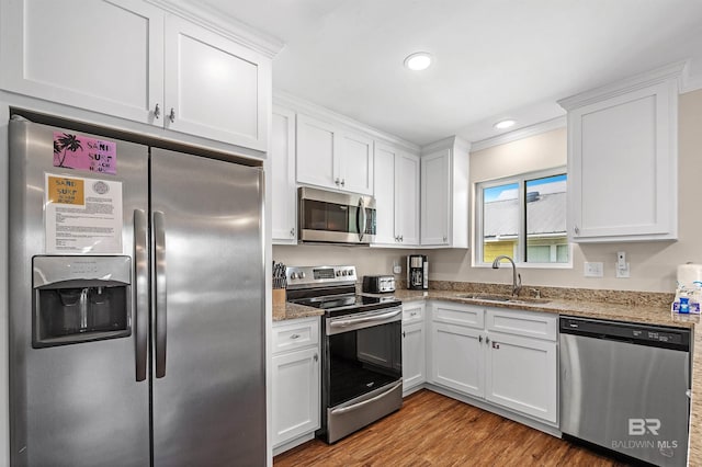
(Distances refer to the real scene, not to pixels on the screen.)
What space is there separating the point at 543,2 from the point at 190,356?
7.44ft

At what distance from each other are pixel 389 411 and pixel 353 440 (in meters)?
0.43

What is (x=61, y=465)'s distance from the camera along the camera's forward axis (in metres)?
1.20

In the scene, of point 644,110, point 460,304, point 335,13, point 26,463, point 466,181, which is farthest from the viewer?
point 466,181

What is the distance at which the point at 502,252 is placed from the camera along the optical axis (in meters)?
3.43

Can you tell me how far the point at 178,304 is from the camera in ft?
4.75

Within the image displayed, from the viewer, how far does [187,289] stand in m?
1.47

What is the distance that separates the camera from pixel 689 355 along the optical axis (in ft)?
6.11

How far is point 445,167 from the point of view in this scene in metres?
3.49

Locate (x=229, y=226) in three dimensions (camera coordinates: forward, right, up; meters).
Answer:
(1.62, -0.57, 0.03)

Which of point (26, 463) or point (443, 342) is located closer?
point (26, 463)

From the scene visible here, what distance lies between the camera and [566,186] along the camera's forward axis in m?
2.83

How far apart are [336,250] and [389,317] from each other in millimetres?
853

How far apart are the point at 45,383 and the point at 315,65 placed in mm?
2024

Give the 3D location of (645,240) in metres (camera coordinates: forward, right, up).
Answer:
(2.30, 1.97, -0.05)

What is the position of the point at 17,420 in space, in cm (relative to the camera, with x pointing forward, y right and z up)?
(114, -111, -62)

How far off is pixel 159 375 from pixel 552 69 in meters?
2.71

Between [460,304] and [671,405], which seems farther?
[460,304]

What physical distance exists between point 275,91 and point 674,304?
9.85ft

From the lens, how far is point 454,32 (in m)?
1.82

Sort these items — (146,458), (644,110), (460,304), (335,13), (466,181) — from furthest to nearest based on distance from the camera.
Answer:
1. (466,181)
2. (460,304)
3. (644,110)
4. (335,13)
5. (146,458)

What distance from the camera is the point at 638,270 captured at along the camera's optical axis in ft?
8.21

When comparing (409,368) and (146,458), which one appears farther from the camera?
(409,368)
